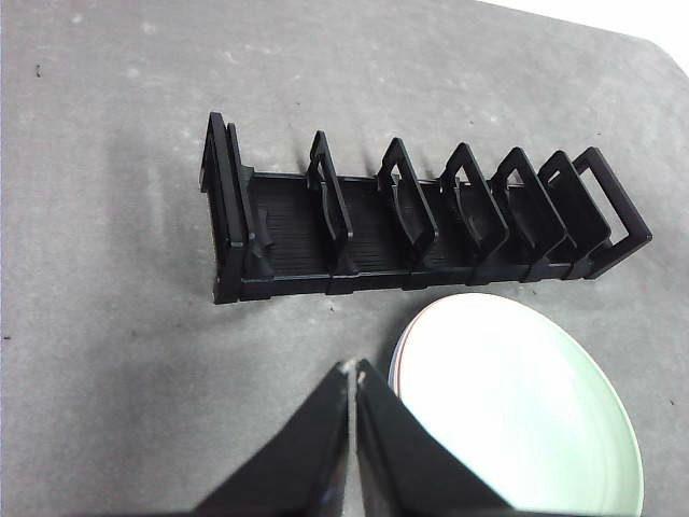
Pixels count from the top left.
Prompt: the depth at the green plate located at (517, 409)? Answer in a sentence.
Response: The green plate located at (517, 409) has a depth from the camera of 40.5 cm.

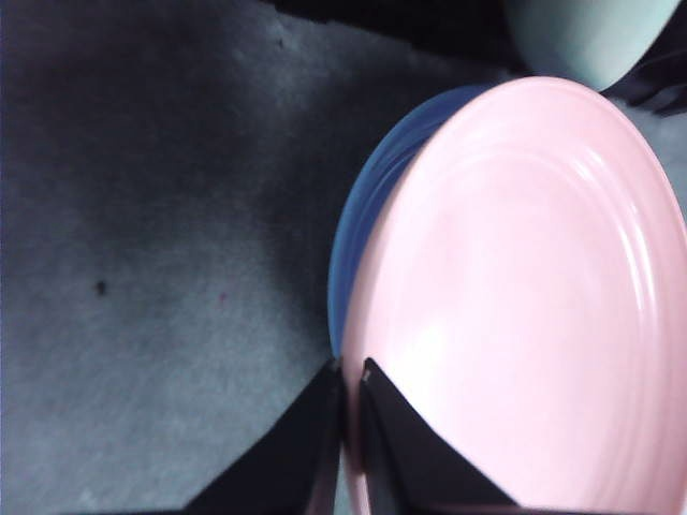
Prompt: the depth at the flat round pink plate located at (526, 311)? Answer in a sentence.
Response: The flat round pink plate located at (526, 311) has a depth from the camera of 20.2 cm.

